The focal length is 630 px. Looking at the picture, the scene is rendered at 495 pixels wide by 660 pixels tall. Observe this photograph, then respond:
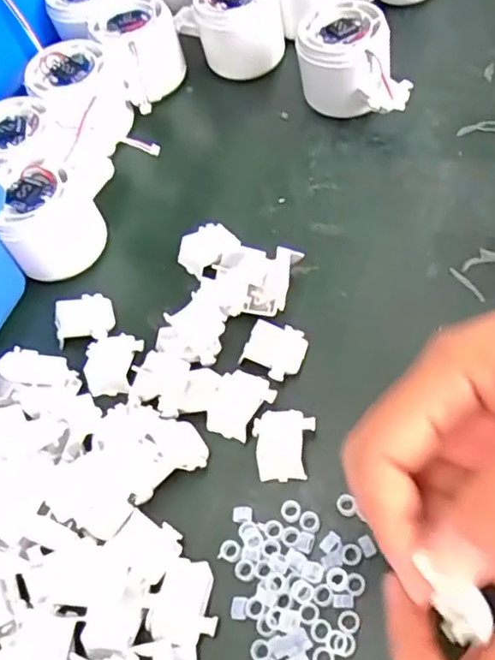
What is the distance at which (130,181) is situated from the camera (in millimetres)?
434

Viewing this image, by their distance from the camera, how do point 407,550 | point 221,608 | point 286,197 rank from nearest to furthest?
point 407,550
point 221,608
point 286,197

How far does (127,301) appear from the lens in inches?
14.59

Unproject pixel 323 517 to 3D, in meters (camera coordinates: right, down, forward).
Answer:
(0.035, 0.085, 0.284)

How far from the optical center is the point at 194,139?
44.8 centimetres

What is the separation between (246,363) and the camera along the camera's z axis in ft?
1.081

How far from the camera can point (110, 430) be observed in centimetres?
31.4

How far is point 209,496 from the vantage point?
29.9 cm

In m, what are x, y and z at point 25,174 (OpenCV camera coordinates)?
(-0.126, -0.089, 0.375)

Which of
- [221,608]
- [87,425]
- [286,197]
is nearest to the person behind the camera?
[221,608]

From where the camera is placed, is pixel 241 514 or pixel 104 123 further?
pixel 104 123

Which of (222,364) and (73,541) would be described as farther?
(222,364)

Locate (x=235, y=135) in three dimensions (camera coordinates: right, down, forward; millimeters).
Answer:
(-7, -134, 439)

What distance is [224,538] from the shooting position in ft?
0.942

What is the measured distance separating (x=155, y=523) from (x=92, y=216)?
0.193 m

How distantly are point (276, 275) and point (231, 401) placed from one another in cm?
7.3

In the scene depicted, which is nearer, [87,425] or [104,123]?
[87,425]

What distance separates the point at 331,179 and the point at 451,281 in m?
0.107

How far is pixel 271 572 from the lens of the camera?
0.889 feet

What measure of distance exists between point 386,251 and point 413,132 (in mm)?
98

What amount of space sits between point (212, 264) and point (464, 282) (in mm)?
141

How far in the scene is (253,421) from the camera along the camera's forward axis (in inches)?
12.20

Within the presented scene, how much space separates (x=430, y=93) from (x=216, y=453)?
282 millimetres
